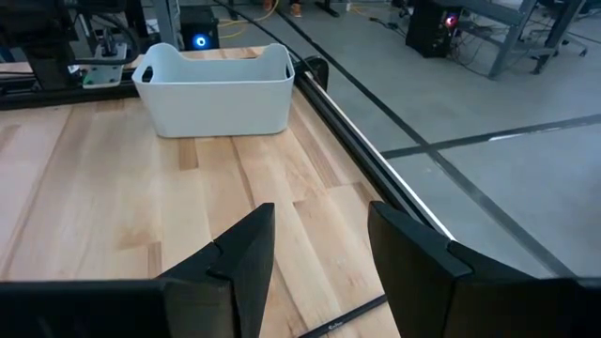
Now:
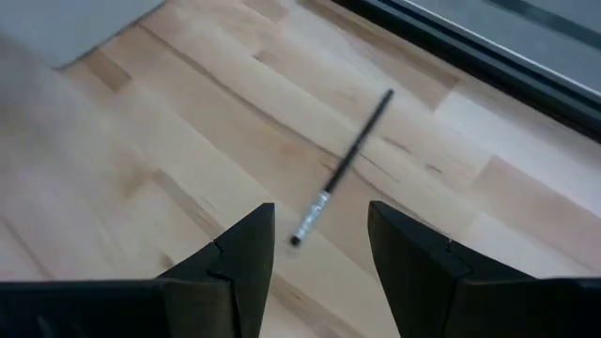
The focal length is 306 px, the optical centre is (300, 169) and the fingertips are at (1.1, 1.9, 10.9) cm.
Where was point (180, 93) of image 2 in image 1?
[220, 196]
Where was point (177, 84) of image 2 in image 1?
[223, 189]
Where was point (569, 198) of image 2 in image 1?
out of view
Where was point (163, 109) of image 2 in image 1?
[200, 200]
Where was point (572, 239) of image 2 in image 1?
out of view
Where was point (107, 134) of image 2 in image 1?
[149, 195]
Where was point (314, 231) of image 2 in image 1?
out of view
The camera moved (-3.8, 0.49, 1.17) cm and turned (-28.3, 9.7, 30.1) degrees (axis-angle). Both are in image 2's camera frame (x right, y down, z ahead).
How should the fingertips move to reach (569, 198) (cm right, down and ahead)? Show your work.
Match in image 1: out of view, so can't triangulate
Depth by eye ≈ 21.8 cm
Right of the camera ≈ 19.4 cm
Down from the camera ≈ 2.1 cm
From the fingertips = (right, down, depth) − fingertips = (19.4, 2.1, 21.8) − (1.1, 1.9, 10.9) = (18.3, 0.2, 10.9) cm
Between the fingers? no
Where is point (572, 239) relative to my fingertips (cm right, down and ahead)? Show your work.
Match in image 1: out of view, so can't triangulate
Depth by eye ≈ 21.0 cm
Right of the camera ≈ 18.9 cm
Down from the camera ≈ 4.9 cm
From the fingertips = (right, down, depth) − fingertips = (18.9, 4.9, 21.0) − (1.1, 1.9, 10.9) = (17.8, 3.0, 10.1) cm
Between the fingers? no
